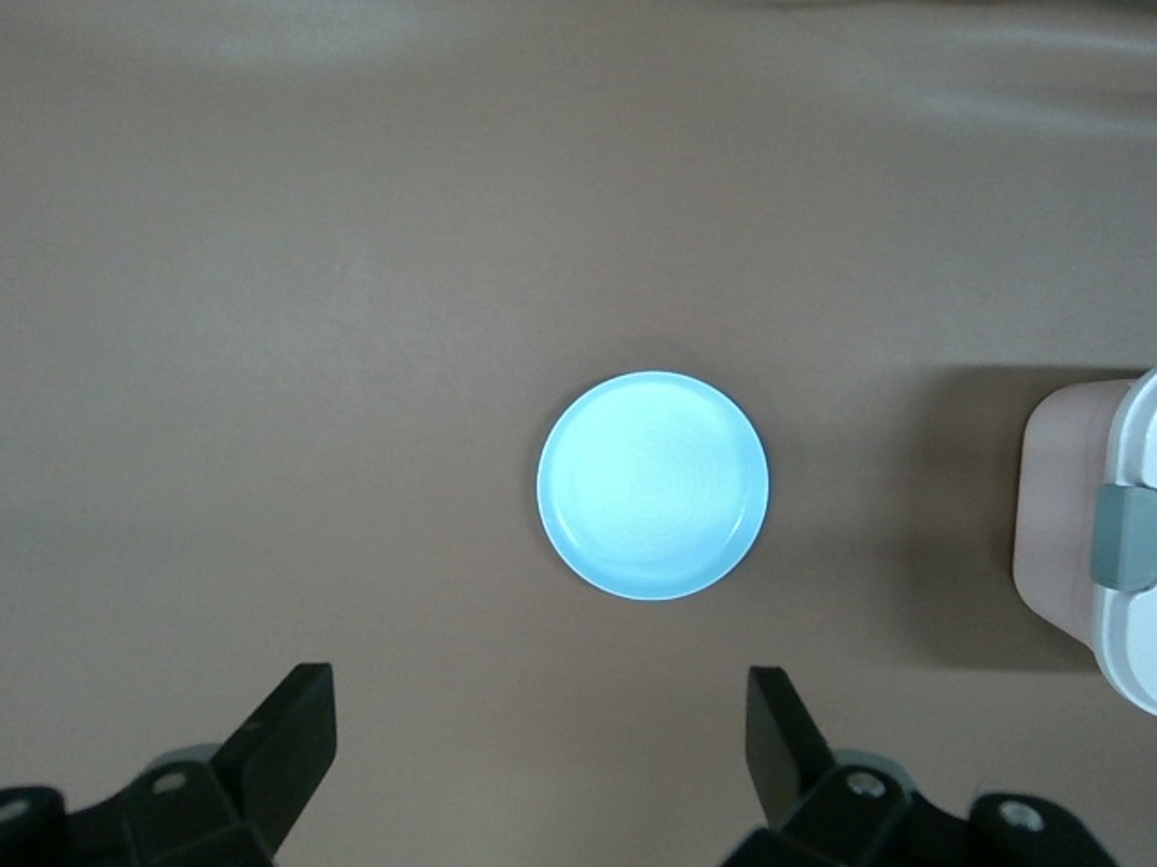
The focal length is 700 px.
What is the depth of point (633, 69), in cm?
55.4
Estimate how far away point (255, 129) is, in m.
0.559
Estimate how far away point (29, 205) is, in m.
0.564
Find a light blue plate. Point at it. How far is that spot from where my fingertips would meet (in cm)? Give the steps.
Where the fingertips would meet: at (540, 705), depth: about 16.4 cm
Light blue plate: at (653, 468), depth: about 57.7 cm
Ahead = object depth - fingertip depth = 57.7 - 16.4 = 41.3 cm
Right of the fingertips: about 6.7 cm
Down from the fingertips: about -3.9 cm
Total distance = sqrt(ahead^2 + right^2 + down^2) = sqrt(41.3^2 + 6.7^2 + (-3.9)^2) = 42.0 cm
